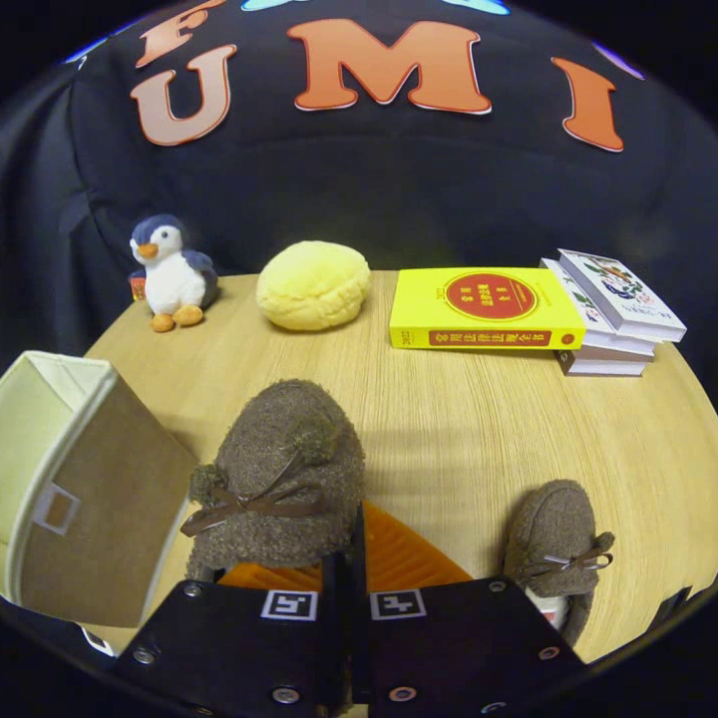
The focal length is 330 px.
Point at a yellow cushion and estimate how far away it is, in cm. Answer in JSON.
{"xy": [312, 285], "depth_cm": 41.9}
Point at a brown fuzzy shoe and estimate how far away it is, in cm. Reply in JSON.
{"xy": [277, 480], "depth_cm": 11.9}
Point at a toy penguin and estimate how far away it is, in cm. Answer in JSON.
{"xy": [170, 271], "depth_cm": 47.5}
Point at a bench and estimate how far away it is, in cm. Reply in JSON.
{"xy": [457, 419], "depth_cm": 34.2}
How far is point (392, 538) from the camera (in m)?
0.107
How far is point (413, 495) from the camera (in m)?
0.286
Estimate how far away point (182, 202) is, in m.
0.627
